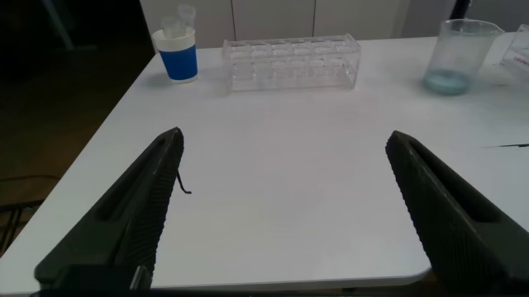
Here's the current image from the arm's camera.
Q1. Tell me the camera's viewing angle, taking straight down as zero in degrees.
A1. 49

